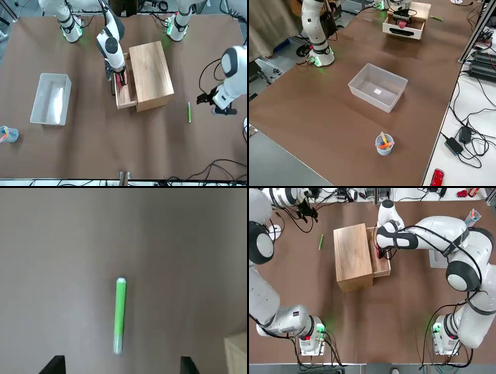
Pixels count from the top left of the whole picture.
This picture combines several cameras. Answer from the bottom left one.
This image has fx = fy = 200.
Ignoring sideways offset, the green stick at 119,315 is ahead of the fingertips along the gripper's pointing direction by 0.18 meters.
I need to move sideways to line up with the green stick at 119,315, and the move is 0.02 meters left.
